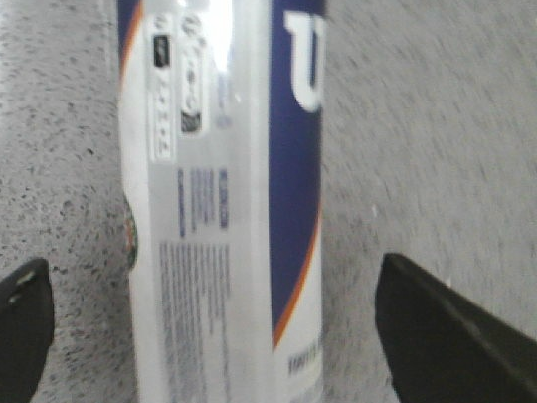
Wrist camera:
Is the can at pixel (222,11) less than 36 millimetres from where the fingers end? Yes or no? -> no
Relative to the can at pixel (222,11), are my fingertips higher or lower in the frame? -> lower
